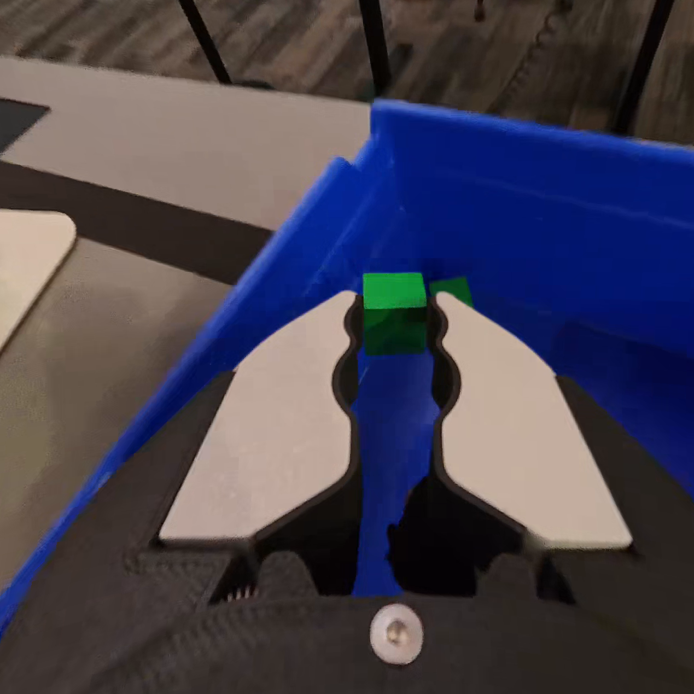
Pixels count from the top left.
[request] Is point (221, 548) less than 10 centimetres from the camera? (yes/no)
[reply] Yes
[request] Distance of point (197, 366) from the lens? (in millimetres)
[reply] 140 millimetres
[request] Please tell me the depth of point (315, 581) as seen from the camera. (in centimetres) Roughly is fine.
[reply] 19 centimetres
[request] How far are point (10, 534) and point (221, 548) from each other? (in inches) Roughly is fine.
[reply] 9 inches
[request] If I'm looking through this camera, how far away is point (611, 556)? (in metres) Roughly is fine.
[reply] 0.06 metres
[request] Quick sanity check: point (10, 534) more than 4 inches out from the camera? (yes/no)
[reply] Yes
